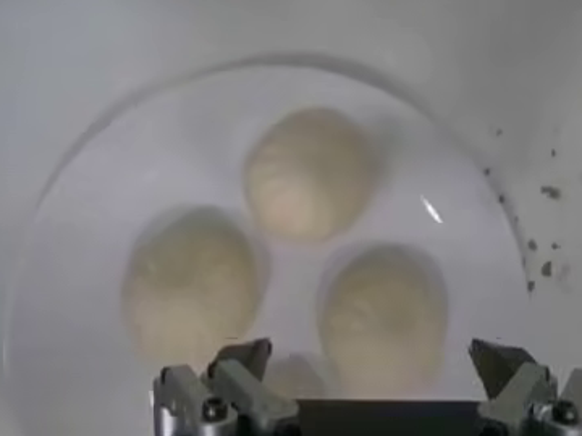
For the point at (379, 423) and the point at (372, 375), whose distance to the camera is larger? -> The point at (372, 375).
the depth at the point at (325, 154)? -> 31.6 centimeters.
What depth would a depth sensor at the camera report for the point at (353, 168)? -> 32.1 centimeters.
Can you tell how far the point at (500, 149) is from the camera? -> 36.4 centimeters.
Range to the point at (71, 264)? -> 33.0 centimeters.
